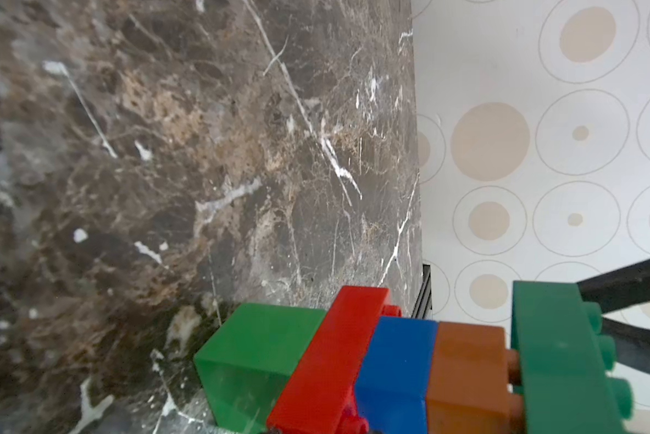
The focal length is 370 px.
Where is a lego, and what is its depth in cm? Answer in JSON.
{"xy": [473, 407], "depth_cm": 9.1}
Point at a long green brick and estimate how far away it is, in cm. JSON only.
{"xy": [246, 361], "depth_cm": 12.2}
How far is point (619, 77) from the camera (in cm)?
46.9
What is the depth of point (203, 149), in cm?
13.1
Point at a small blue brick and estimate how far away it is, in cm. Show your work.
Pixel: (396, 366)
Opposite edges: (355, 398), (424, 401)
Size in the image = sqrt((424 - 355)^2 + (401 - 398)^2) = 69 px
Real size: about 1.9 cm
Depth = focal length * real size / size in the image = 370 * 1.9 / 69 = 10.2 cm
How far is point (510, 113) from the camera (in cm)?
52.5
